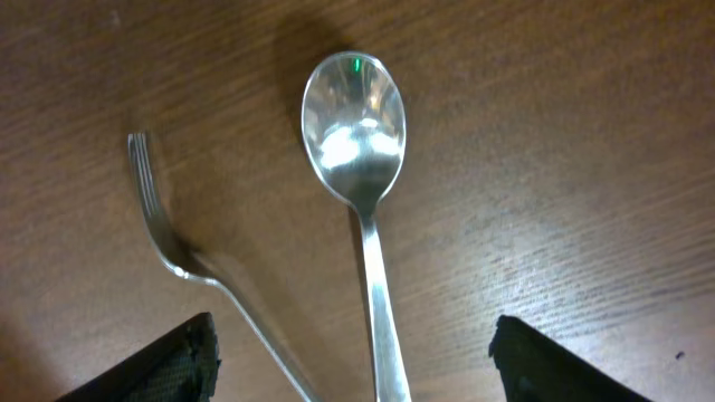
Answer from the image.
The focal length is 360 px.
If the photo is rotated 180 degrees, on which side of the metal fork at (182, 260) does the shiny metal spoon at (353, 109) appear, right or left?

left

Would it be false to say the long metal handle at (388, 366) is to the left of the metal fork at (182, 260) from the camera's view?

yes

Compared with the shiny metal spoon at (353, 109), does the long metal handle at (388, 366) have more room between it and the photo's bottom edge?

no

